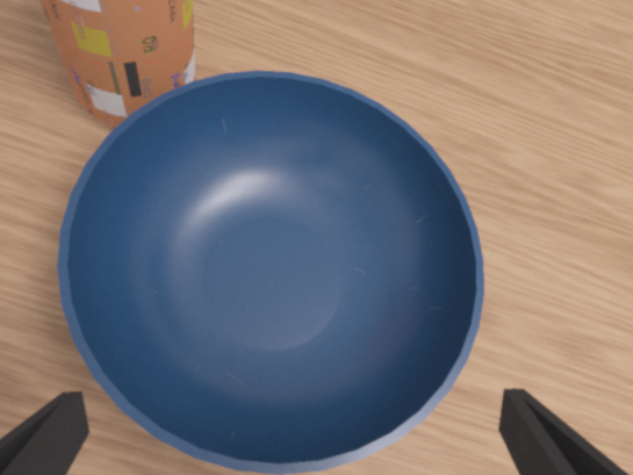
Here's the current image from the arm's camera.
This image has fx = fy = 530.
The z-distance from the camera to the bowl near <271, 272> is 21.8 centimetres.
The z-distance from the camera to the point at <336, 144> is 22.6 centimetres.
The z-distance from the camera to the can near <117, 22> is 17.5 centimetres.
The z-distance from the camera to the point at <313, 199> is 23.2 centimetres.
